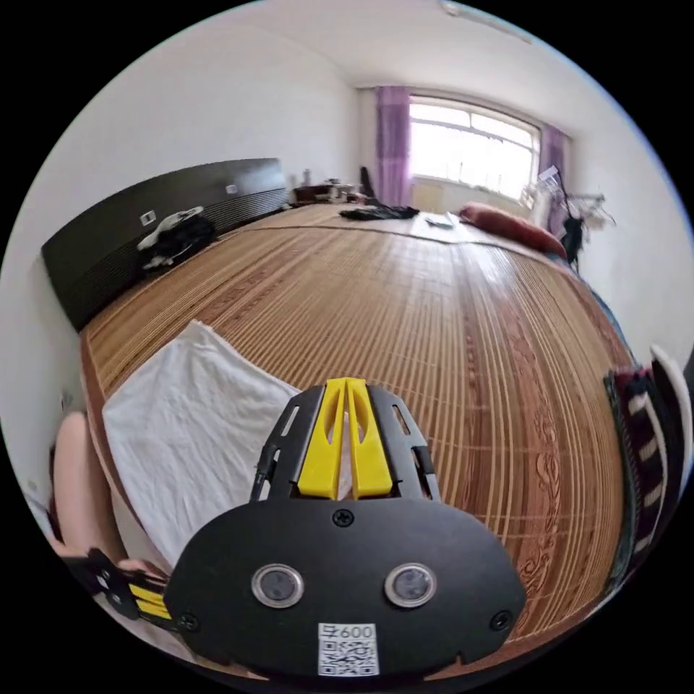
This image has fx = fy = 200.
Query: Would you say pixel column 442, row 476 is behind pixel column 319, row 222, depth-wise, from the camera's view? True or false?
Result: False
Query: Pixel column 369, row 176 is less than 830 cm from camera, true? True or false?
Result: True
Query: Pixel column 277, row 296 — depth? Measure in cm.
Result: Close to 50.6 cm.
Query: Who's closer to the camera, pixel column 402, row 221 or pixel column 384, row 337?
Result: Pixel column 384, row 337, I think.
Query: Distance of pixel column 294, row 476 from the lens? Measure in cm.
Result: Maybe 6.2 cm.
